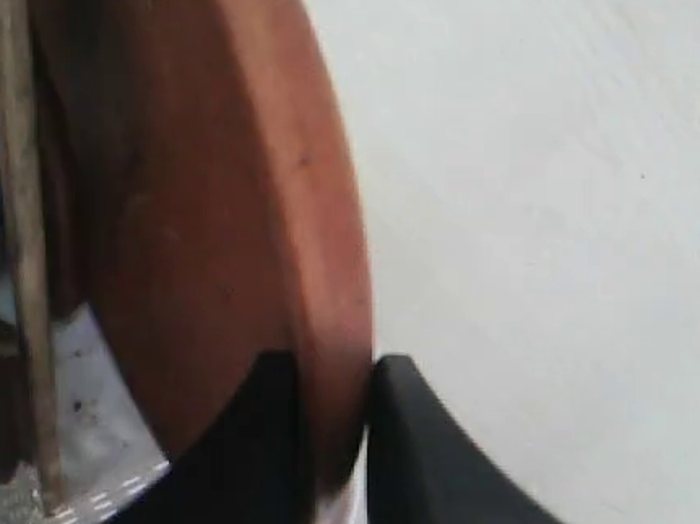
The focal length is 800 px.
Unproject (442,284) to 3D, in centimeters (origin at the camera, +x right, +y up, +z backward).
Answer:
(2.9, -0.7, -25.4)

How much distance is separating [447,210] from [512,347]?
0.163 feet

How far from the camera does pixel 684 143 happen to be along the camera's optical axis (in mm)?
296

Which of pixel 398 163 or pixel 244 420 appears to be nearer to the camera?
pixel 244 420

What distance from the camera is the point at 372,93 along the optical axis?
0.246 m

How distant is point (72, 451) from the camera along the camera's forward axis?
0.681 feet

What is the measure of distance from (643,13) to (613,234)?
0.268 ft

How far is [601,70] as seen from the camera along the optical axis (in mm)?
282

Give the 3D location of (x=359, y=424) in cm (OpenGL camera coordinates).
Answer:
(0.1, -2.2, -10.8)

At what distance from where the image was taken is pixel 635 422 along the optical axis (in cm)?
28.3

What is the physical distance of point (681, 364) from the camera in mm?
292

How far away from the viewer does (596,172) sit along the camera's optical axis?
28.0 centimetres

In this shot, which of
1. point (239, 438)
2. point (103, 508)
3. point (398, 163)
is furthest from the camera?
point (398, 163)

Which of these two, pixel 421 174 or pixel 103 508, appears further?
pixel 421 174

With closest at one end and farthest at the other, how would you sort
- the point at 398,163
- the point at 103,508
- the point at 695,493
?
the point at 103,508
the point at 398,163
the point at 695,493

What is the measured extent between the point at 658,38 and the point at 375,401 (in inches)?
9.34

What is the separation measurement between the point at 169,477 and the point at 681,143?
0.862 ft

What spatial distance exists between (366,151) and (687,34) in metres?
0.140

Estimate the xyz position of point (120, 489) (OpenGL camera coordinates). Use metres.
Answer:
(-0.060, -0.059, -0.212)

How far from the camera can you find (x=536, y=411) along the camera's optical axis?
0.875 feet

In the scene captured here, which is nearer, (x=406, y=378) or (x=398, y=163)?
(x=406, y=378)

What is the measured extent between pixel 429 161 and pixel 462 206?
18 mm

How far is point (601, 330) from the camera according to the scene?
0.913ft
